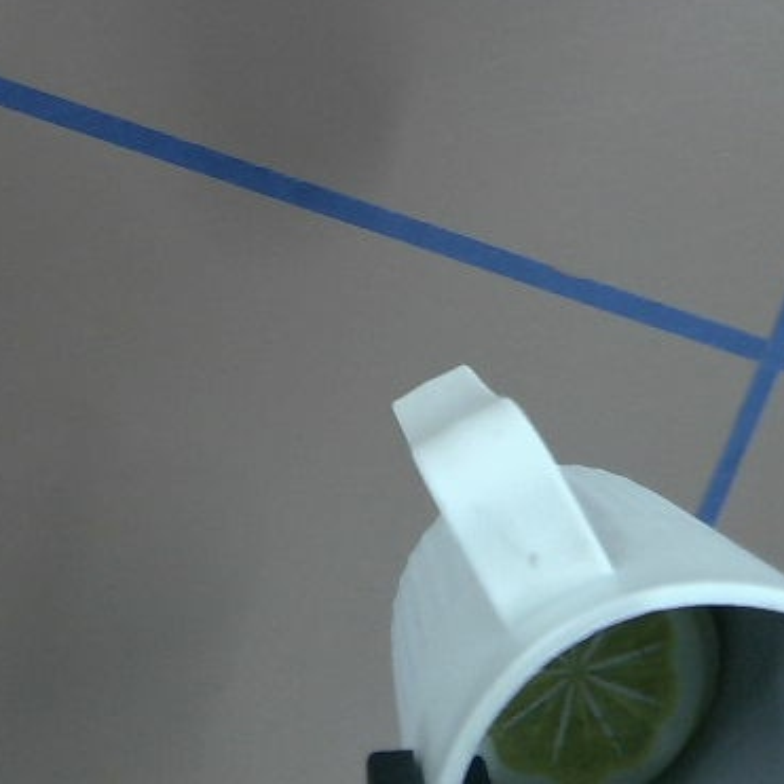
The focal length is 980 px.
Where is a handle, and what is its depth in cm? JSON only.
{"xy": [506, 499], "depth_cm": 15.3}
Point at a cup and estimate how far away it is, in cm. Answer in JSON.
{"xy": [542, 552], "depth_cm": 14.5}
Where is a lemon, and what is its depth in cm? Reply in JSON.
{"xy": [613, 708], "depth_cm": 21.7}
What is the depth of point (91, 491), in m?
0.385
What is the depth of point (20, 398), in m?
0.377
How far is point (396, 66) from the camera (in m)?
0.370
